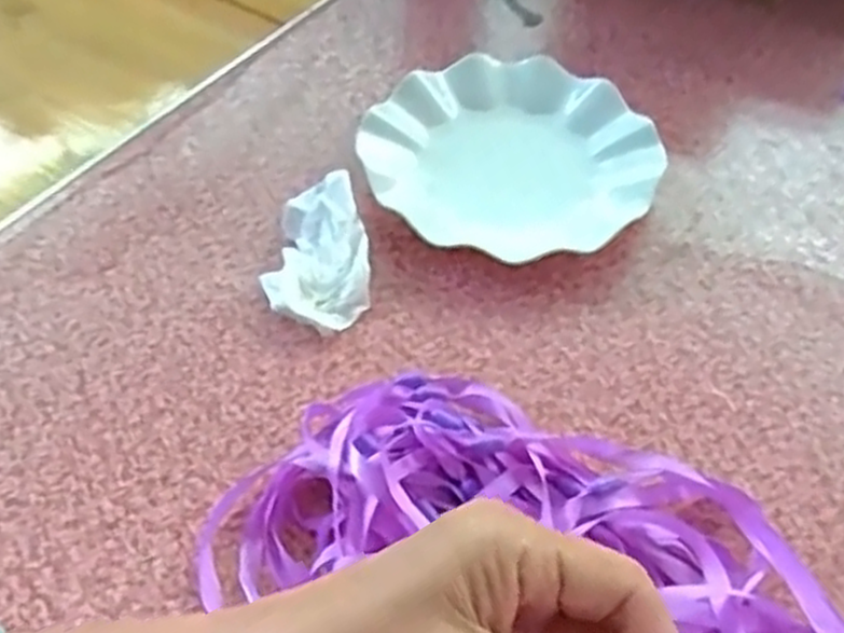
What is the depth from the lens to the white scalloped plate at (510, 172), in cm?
54.5
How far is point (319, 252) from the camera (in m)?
0.47
